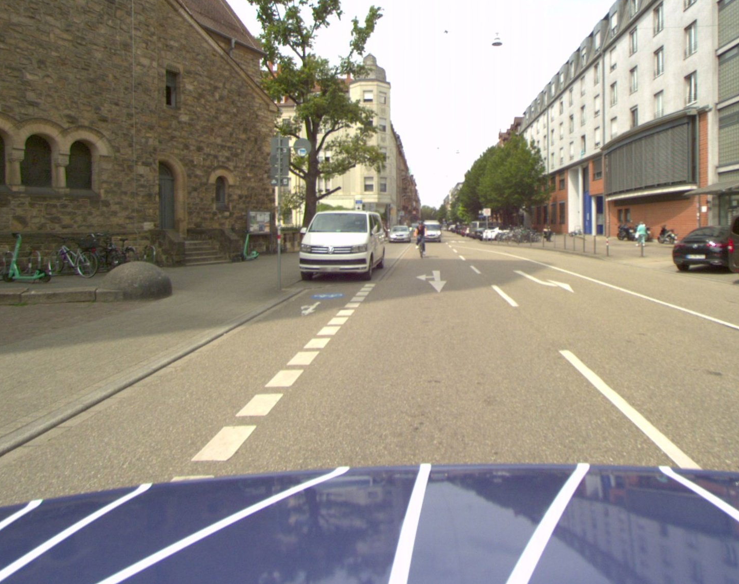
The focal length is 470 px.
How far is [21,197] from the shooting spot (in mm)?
13014

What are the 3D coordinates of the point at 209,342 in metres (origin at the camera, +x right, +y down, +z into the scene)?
(-2.21, 0.68, 7.15)

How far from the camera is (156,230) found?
53.0 feet

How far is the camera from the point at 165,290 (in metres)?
10.3

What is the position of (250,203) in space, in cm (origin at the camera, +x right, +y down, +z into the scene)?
(-499, -395, 2074)

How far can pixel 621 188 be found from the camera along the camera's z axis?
30608 millimetres

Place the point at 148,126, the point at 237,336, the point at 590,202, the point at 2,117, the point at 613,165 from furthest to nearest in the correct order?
the point at 590,202 → the point at 613,165 → the point at 148,126 → the point at 2,117 → the point at 237,336

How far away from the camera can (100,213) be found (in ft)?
48.0

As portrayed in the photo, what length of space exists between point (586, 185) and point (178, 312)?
148 ft

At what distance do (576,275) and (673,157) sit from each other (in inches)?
621

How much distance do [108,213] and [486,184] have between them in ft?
175

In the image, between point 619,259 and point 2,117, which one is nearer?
point 2,117

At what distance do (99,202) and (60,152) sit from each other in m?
1.66

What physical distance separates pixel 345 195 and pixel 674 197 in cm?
3781

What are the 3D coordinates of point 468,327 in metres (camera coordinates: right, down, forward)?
(1.64, 0.56, 7.48)

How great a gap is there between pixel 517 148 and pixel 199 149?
45319 mm

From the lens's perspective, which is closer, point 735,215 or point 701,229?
point 735,215

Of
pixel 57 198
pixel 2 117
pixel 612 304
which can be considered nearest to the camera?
pixel 612 304

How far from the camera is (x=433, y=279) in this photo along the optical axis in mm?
13836

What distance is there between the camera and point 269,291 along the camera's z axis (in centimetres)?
1177

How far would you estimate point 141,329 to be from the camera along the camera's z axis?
8.02 m

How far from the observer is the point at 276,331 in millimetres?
7815

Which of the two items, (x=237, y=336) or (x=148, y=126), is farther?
(x=148, y=126)
